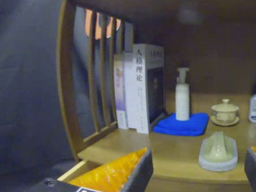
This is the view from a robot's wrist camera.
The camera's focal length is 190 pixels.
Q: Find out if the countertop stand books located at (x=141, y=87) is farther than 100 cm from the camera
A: no
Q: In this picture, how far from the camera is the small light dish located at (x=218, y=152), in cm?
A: The camera is 29.1 cm from the small light dish located at (x=218, y=152).
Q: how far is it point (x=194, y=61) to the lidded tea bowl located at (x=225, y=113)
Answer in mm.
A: I get 217 mm.
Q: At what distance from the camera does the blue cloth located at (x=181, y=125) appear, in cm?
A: I'd say 48.5 cm.
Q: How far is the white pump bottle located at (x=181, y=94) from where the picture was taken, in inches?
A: It's roughly 21.8 in from the lens.
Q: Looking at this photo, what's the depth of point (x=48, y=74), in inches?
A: Roughly 45.0 in.
